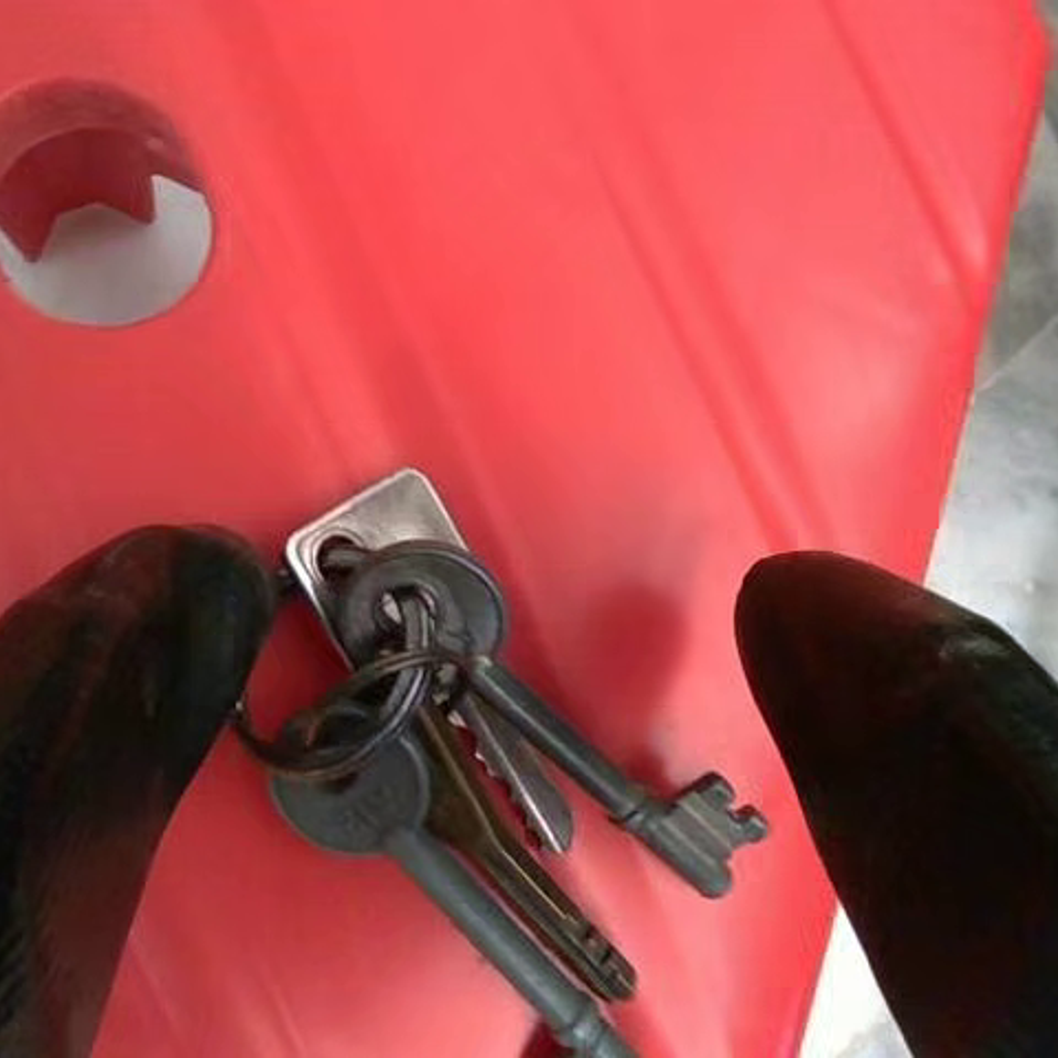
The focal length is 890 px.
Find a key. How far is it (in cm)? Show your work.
Position in the image: (461, 816)
Endpoints: (431, 764), (606, 999)
Size in pixels = √((606 − 431)² + (999 − 764)²) = 293 px
Physical size ≈ 3.4 cm
Depth = focal length × physical size / size in pixels = 890 × 3.4 / 293 = 10.3 cm
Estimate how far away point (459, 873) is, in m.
0.098
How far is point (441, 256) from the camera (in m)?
0.121
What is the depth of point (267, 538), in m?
0.108
